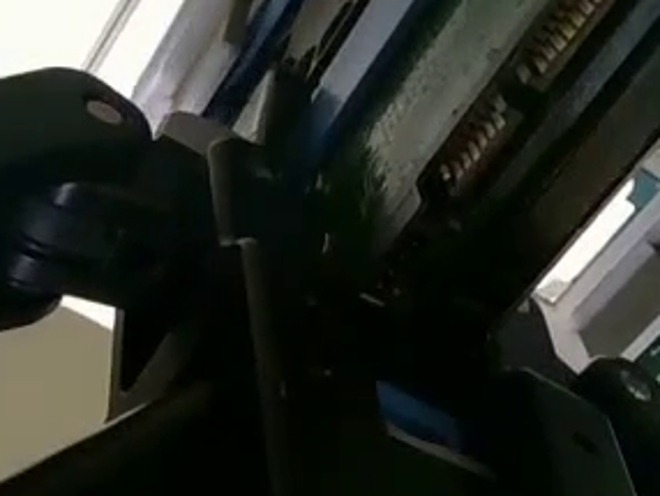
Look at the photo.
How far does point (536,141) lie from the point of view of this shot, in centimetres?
The depth is 10.7 cm.
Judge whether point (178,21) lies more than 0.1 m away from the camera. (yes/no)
yes
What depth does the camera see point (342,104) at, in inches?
Its depth is about 5.4 in.
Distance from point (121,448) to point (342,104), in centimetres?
Just about 7.3 cm.
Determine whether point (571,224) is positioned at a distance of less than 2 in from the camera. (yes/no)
no
